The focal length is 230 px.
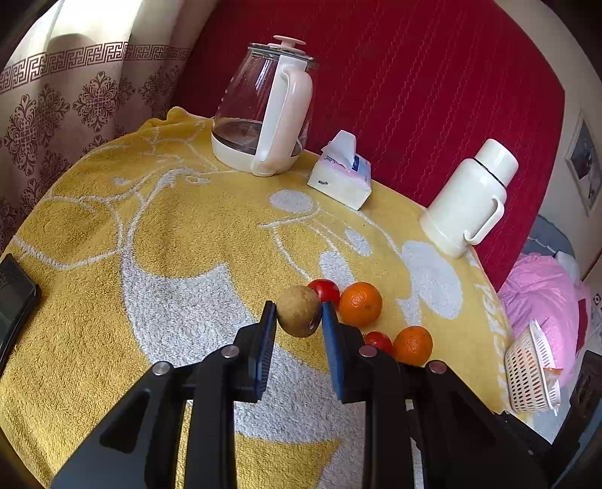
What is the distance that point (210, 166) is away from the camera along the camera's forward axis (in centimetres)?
29.4

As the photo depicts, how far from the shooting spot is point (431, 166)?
71.1 cm

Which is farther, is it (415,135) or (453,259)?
(415,135)

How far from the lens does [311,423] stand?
125 millimetres

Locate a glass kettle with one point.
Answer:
[263, 109]

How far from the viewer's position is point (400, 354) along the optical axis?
0.170 metres

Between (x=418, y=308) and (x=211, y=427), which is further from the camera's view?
(x=418, y=308)

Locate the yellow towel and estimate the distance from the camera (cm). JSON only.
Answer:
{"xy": [169, 245], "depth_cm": 18.1}

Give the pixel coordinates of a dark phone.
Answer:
(11,297)

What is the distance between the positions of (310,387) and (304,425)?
0.030 meters

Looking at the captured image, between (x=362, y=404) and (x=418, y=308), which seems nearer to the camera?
(x=362, y=404)

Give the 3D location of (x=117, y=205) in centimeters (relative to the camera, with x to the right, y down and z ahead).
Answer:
(-18.4, -4.4, 18.0)

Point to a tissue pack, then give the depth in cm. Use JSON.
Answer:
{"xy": [341, 182], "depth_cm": 33.3}

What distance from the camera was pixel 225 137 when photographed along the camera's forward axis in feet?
0.954

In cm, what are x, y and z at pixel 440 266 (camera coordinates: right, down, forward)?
(23.6, 3.1, 33.2)

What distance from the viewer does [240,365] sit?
73 mm

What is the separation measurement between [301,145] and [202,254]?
0.815 feet

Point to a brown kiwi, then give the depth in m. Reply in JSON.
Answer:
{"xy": [299, 314], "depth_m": 0.115}

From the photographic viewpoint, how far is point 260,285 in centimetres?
19.3

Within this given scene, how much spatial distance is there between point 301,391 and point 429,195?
84.2 cm

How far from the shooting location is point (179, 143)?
0.997 ft

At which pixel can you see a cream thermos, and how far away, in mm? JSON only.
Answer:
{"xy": [470, 199], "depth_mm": 325}

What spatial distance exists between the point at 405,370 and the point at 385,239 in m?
0.269
